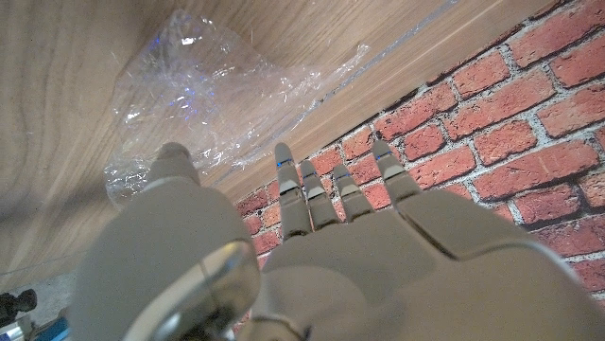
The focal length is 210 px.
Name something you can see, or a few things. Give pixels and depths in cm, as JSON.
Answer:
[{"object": "wrap", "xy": [213, 95], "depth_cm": 21.7}]

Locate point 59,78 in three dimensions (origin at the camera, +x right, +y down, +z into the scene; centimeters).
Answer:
(-15.7, -5.9, 13.9)

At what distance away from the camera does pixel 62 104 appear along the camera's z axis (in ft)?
0.512

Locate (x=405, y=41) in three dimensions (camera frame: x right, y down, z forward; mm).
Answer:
(145, -168, 285)

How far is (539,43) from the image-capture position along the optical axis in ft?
1.339

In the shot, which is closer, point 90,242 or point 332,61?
point 332,61

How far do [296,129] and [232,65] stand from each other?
215 mm

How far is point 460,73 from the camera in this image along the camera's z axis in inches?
18.31

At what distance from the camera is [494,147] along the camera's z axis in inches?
17.57

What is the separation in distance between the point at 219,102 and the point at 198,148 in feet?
0.312

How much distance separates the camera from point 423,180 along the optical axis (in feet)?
1.680

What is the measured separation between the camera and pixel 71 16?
0.372ft

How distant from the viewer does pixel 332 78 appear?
0.277 metres

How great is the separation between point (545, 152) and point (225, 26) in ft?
1.977

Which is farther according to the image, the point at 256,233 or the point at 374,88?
the point at 256,233

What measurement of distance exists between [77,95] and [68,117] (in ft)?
0.091

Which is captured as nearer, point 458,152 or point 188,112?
point 188,112

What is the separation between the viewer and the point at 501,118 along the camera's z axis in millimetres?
438
